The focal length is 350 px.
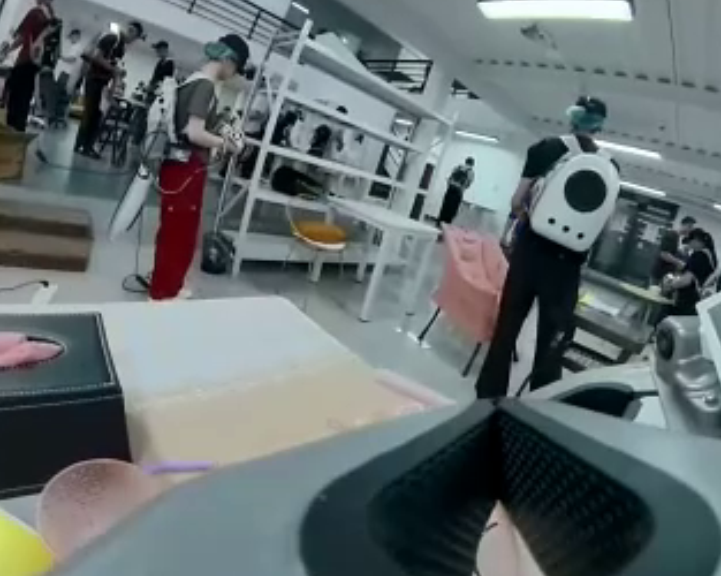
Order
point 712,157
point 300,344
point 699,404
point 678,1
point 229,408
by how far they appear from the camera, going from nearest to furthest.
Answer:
point 699,404 → point 229,408 → point 300,344 → point 678,1 → point 712,157

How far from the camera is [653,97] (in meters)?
2.280

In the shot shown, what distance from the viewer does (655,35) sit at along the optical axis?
1.641 meters

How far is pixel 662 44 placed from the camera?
5.567ft

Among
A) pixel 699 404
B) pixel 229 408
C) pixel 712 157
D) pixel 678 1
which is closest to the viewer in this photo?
pixel 699 404

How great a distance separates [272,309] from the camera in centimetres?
69.8

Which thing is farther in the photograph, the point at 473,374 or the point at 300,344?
the point at 473,374

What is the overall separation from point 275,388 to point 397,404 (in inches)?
6.63

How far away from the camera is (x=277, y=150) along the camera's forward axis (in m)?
2.584

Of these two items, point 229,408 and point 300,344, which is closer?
point 229,408

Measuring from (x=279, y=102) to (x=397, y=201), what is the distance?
191.9 cm

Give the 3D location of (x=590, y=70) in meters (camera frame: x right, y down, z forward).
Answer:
(2.343, -2.365, 2.715)

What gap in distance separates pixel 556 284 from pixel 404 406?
4.116 feet

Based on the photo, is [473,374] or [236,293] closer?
[473,374]

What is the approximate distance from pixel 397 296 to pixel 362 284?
1.111 ft

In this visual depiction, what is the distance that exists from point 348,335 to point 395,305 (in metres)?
0.771

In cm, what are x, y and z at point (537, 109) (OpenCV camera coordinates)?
(217.4, -231.8, 369.3)

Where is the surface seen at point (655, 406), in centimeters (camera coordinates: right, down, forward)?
(13.6, 6.5, 12.7)

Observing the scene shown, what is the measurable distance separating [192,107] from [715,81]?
160.05 inches

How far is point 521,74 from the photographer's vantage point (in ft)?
10.947

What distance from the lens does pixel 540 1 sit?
1.596m

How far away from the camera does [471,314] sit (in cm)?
213.4

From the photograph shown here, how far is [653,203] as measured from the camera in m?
3.169
